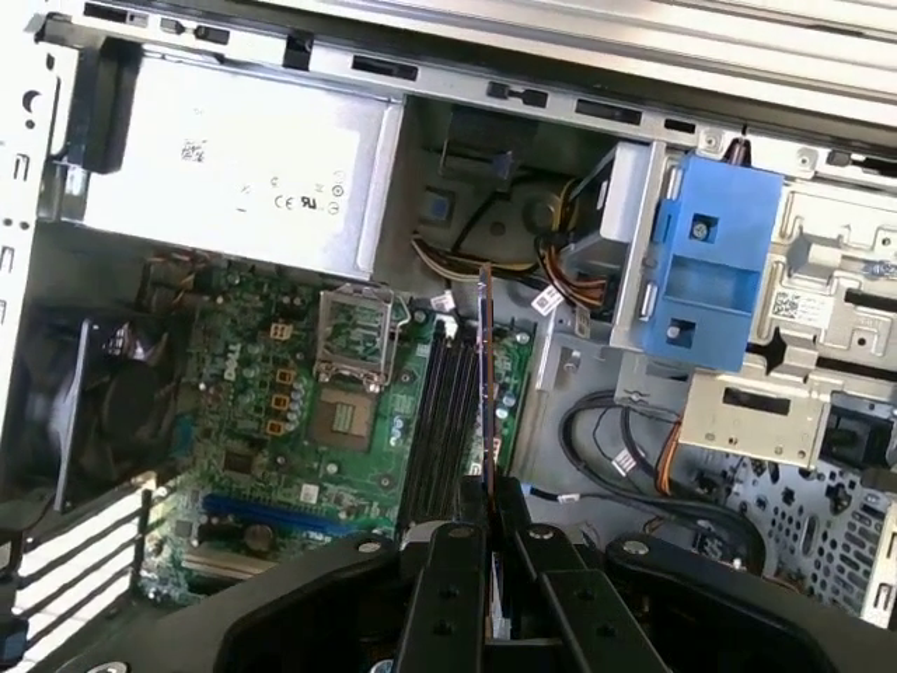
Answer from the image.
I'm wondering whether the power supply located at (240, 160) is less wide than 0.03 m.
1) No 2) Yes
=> 1
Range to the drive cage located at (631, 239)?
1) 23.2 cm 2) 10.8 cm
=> 1
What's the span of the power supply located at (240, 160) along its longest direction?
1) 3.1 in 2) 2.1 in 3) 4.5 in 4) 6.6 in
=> 3
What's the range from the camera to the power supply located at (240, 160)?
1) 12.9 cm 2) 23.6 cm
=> 2
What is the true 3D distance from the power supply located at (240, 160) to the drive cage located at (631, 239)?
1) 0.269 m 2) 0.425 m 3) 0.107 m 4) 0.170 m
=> 4
